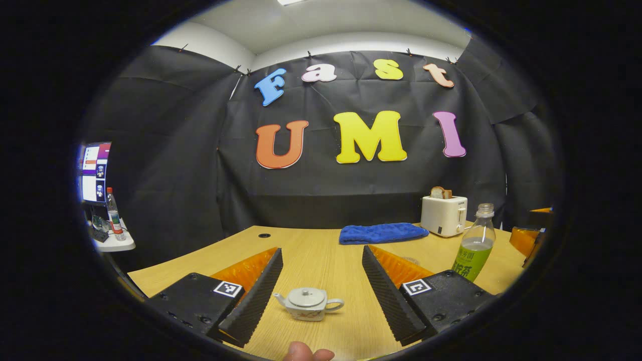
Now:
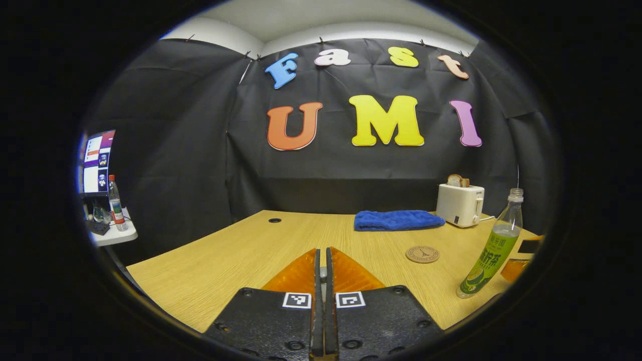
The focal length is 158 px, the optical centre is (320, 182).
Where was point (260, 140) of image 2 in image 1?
[249, 158]
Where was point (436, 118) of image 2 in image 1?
[419, 131]
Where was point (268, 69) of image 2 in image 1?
[257, 85]
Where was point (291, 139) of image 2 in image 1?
[278, 158]
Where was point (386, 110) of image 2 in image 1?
[369, 127]
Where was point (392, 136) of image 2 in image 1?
[375, 152]
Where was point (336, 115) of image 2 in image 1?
[322, 133]
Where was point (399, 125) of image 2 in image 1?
[382, 141]
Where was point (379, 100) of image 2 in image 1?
[363, 116]
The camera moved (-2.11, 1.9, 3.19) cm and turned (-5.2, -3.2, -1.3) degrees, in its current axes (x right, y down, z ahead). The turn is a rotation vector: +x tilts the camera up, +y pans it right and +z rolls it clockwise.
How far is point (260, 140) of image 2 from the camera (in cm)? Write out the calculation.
Match in image 1: (249, 158)
Lens distortion: too large to triangulate
Estimated depth ≈ 72.6 cm
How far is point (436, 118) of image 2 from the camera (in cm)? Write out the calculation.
Match in image 1: (419, 131)
Lens distortion: too large to triangulate
Estimated depth ≈ 51.4 cm
